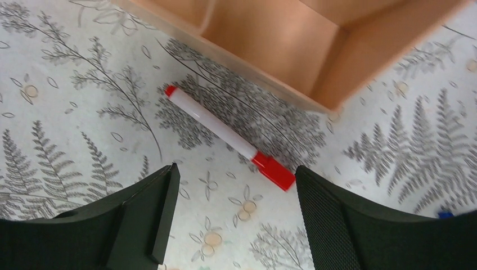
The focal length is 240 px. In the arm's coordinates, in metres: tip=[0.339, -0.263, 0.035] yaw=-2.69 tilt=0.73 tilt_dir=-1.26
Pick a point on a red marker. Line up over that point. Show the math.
Red marker: at (272, 170)
Going straight down, the gripper lands at: (232, 159)
Error right in the picture ≈ 0.026 m
Error up in the picture ≈ -0.005 m
Picture right, in the arm's axes = (cos(yaw), sin(yaw)) = (cos(-2.69), sin(-2.69)) = (-0.900, -0.436)
Picture up, in the arm's axes = (-sin(yaw), cos(yaw)) = (0.436, -0.900)
Move = error right × picture right + error up × picture up = 0.026 × (-0.900, -0.436) + (-0.005) × (0.436, -0.900) = (-0.026, -0.007) m
New position = tip + move = (0.339, -0.263) + (-0.026, -0.007) = (0.313, -0.270) m
Length of the move = √((-0.026)² + (-0.007)²) = 0.027 m
Lined up already (within 0.02 m)? 0.027 ≥ 0.02, so no
